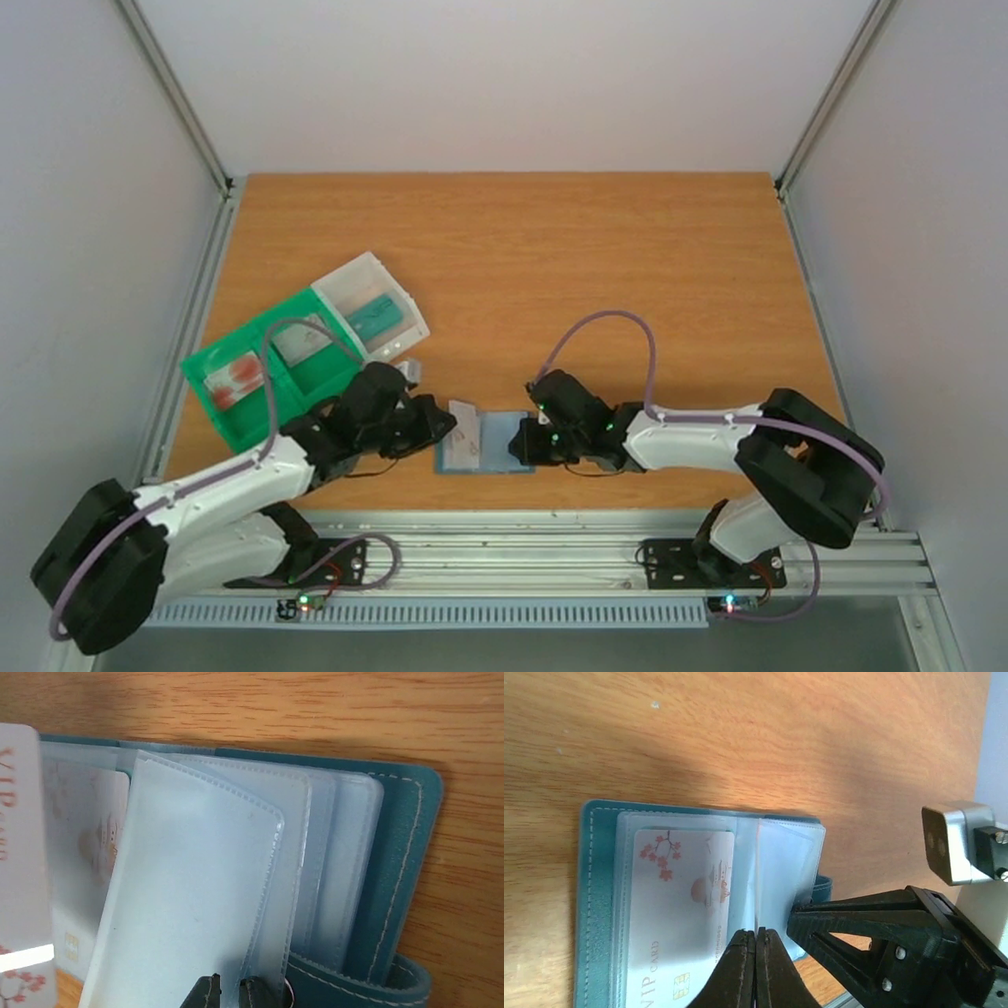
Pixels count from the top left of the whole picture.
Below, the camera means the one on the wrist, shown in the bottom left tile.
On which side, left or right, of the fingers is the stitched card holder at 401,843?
I'd say right.
